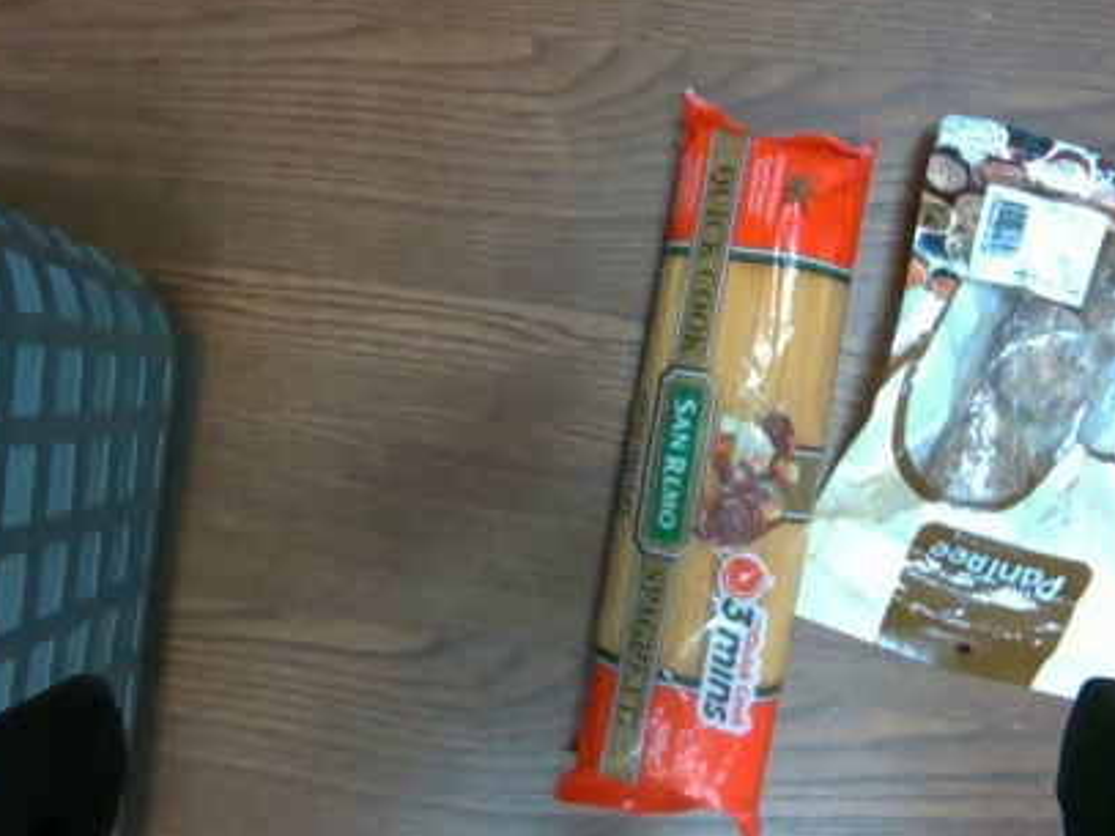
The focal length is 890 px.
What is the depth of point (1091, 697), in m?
0.089
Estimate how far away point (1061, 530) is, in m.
0.366
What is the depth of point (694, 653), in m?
0.370
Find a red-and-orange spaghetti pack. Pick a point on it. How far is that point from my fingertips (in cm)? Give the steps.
Where the fingertips would meet: pixel (571, 729), depth ~ 9.5 cm
Red-and-orange spaghetti pack: pixel (724, 450), depth ~ 36.8 cm
Forward = object depth - fingertip depth = 36.8 - 9.5 = 27.3 cm
Right of the fingertips ~ 6.0 cm
Down from the fingertips ~ -1.8 cm
Distance = sqrt(forward**2 + right**2 + down**2) = sqrt(27.3**2 + 6.0**2 + (-1.8)**2) = 28.0 cm
